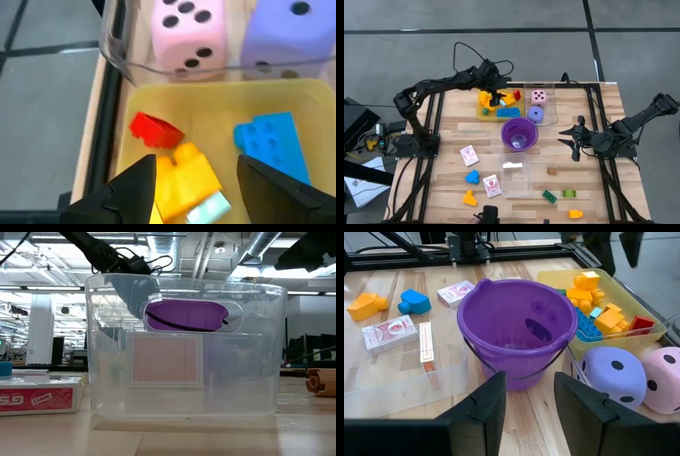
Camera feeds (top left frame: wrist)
Whether the red brick at (155,130) is to the gripper's right.
=> no
Is the blue brick at (274,141) right of the gripper or left of it?
=> right
How far is it, along the gripper's heading, from the fingertips to the blue brick at (274,141)?
=> 9.0 centimeters
How far forward of the tool tip is the yellow brick at (188,182), along the tool axis?
=> 8.6 centimeters
To line the hand up with the yellow brick at (188,182), how far left or right, and how far up or down?
=> left: 0.2 centimeters, down: 6.7 centimeters
With 4.4 centimeters more along my pointing direction, would I still be short of the red brick at (155,130)?
=> yes
